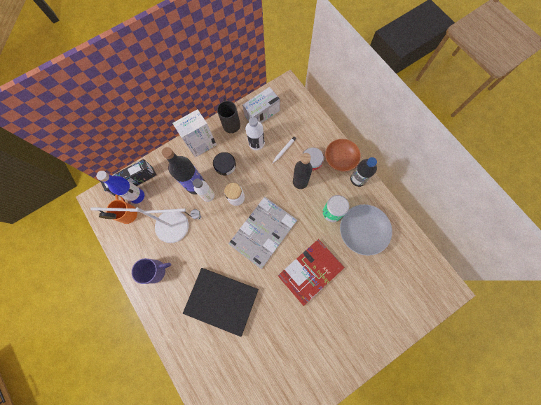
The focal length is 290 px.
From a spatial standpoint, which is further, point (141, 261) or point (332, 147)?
point (332, 147)

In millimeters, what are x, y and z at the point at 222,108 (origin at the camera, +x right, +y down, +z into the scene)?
(-180, -357, 1116)

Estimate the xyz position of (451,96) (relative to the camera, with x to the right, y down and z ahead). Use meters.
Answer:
(1.359, -0.792, 2.198)

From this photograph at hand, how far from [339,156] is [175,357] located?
0.919 m

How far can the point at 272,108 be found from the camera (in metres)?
1.151

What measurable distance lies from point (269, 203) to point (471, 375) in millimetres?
1695

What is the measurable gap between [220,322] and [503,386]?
71.83 inches

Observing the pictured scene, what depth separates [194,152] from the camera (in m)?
1.125

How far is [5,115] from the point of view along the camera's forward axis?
3.113 feet

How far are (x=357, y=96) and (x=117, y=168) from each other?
46.79 inches

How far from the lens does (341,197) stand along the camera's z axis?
98.9cm

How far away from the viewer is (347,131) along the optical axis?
135.3 centimetres

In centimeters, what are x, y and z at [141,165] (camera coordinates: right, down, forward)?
(-46.5, -13.4, 107.0)

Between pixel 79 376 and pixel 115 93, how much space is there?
67.03 inches

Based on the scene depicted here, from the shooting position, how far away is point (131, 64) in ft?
3.462

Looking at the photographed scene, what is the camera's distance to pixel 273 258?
1.052 metres

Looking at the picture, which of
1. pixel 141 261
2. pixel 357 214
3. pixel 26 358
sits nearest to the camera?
pixel 141 261

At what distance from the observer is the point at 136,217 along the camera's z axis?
1.103 meters

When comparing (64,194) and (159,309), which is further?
(64,194)

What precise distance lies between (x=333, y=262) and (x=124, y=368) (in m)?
1.557

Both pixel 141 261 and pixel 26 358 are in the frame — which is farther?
pixel 26 358

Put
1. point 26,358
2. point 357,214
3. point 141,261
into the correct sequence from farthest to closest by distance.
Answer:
point 26,358
point 357,214
point 141,261

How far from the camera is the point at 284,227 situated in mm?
1068
